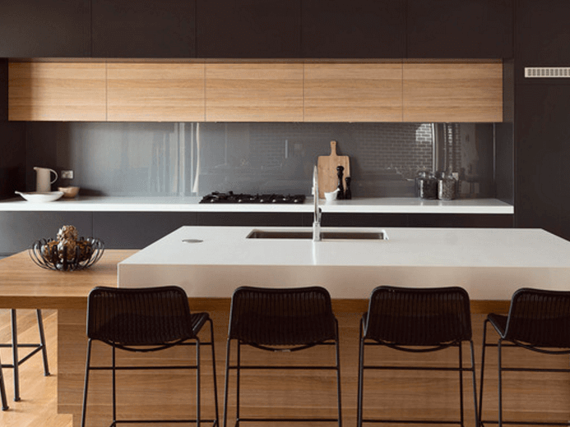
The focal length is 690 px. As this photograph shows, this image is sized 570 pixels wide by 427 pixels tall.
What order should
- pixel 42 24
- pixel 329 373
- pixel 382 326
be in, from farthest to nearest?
pixel 42 24
pixel 329 373
pixel 382 326

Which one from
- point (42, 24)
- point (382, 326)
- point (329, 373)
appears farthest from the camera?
point (42, 24)

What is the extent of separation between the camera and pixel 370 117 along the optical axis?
19.6 ft

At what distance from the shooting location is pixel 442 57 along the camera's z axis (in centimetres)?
570

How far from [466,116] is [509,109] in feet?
1.15

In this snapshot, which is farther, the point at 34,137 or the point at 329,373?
the point at 34,137

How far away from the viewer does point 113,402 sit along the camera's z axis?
3.09 meters

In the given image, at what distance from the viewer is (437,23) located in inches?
222

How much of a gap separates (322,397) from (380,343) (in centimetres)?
74

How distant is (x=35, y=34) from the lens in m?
5.63

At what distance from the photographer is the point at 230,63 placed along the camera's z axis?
232 inches

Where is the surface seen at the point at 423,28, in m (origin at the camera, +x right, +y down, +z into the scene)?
(1.12, -1.51, 5.63)

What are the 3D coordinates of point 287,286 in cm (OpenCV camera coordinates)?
(1, 32, 305)

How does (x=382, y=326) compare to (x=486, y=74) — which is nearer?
(x=382, y=326)

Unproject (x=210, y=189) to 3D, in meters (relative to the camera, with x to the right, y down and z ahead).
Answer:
(-0.69, -0.23, 6.45)

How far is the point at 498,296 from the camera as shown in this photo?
3.01 meters

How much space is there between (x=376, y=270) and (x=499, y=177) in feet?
11.7

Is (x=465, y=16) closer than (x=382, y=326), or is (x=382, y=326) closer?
(x=382, y=326)

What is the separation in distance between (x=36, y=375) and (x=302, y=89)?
10.4 ft

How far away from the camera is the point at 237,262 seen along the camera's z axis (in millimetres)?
3052

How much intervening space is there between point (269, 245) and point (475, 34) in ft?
10.4

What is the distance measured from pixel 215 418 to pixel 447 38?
12.3ft

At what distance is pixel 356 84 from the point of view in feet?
19.5
